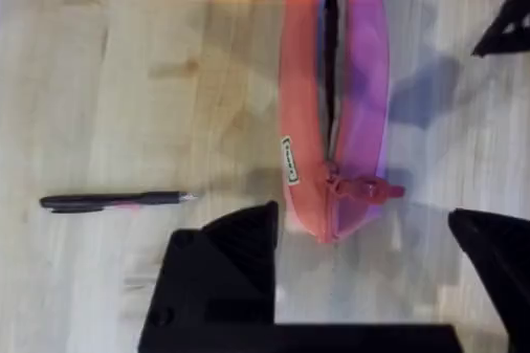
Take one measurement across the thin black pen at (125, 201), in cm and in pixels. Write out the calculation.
True size ≈ 13.6 cm
Edge pixels: (40, 205), (192, 199)
Apparent size = √((192 − 40)² + (205 − 199)²) = 152 px
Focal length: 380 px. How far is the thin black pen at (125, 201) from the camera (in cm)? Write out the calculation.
Distance = focal length × true size ÷ apparent size = 380 × 13.6 ÷ 152 = 34.0 cm
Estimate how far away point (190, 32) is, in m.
0.349
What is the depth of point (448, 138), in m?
0.330
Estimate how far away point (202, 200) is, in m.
0.340
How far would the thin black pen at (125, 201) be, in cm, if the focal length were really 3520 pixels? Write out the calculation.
Distance = focal length × true size ÷ apparent size = 3520 × 13.6 ÷ 152 = 314.9 cm
